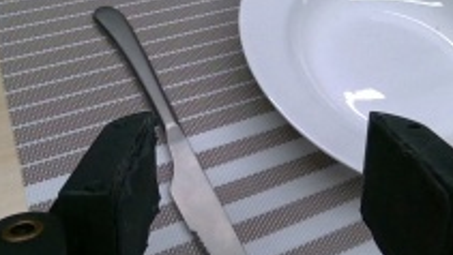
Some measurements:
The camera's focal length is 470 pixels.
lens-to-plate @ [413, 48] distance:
12 inches
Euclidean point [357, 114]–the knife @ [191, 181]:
4 inches
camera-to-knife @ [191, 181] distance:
10 inches
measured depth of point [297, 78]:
10 inches
